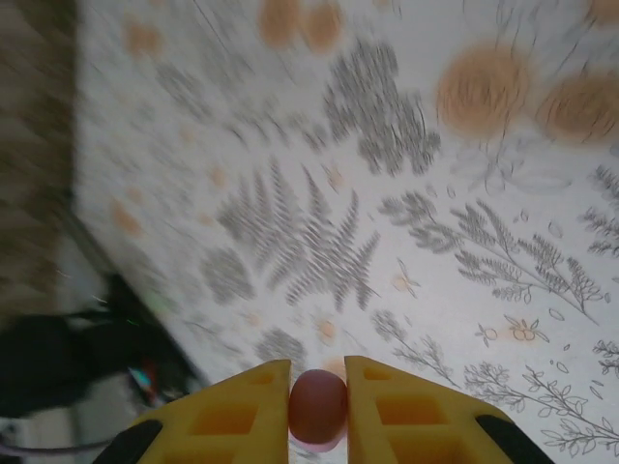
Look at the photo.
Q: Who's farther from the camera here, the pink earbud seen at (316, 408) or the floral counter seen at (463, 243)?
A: the floral counter
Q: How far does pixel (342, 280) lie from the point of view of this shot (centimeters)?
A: 24.0 cm
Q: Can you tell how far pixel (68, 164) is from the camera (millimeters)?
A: 599 mm
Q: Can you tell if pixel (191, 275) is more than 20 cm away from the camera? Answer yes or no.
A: yes
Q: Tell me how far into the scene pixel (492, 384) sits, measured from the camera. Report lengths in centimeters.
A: 18.4 cm
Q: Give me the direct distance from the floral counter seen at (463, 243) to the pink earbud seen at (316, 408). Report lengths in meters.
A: 0.132 m
